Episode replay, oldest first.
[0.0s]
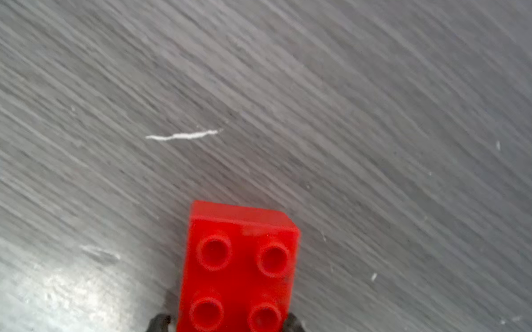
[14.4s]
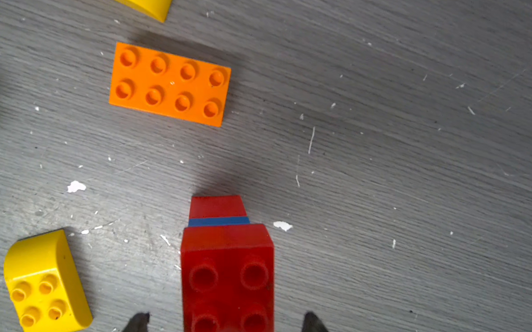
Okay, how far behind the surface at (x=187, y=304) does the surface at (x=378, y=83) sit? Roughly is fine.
about 10 cm
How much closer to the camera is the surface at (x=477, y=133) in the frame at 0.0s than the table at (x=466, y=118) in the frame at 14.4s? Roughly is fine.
9 cm
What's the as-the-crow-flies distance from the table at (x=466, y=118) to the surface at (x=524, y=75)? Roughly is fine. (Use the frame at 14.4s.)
about 4 cm
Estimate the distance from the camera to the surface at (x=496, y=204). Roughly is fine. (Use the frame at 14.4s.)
about 22 cm
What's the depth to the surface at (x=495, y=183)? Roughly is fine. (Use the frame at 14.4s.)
about 22 cm
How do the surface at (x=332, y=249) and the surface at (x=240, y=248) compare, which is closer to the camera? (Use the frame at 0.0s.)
the surface at (x=240, y=248)
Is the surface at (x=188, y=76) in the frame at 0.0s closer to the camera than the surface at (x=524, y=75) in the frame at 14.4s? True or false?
true
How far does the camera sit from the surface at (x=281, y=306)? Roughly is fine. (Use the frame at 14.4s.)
about 21 cm
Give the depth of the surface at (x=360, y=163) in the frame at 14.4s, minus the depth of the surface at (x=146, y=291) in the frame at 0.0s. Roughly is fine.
10 cm
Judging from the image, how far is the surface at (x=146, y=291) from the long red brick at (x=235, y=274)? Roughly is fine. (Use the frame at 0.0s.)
about 4 cm
